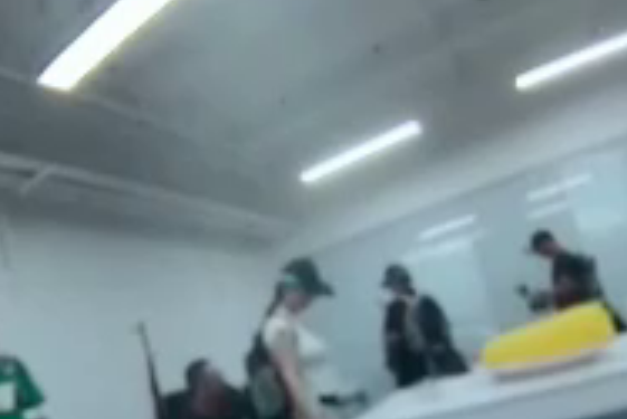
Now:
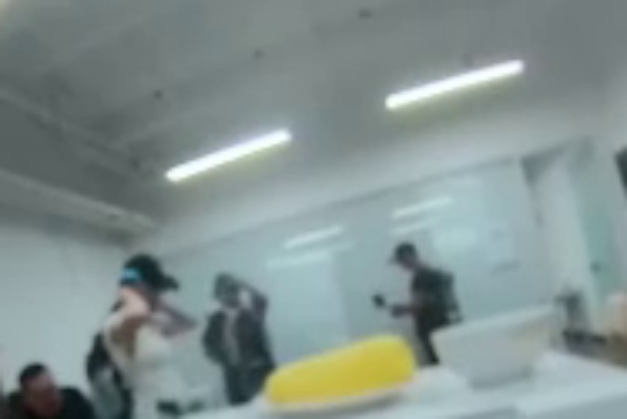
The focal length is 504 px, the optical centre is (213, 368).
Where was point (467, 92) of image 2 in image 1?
[598, 64]
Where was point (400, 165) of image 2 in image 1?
[535, 147]
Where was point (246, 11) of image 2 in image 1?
[366, 9]
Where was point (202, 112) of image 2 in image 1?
[331, 113]
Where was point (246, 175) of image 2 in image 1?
[379, 171]
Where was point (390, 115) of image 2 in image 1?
[520, 96]
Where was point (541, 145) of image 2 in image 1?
out of view
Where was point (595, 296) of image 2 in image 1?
out of view
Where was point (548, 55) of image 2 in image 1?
out of view
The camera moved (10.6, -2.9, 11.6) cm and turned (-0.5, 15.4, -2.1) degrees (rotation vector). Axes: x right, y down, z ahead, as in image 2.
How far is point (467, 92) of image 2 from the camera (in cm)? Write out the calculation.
In image 1: (598, 64)
Lens distortion: too large to triangulate
Depth ≈ 450.3 cm
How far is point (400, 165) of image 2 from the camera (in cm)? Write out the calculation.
In image 1: (535, 147)
Lens distortion: too large to triangulate
Depth ≈ 488.5 cm
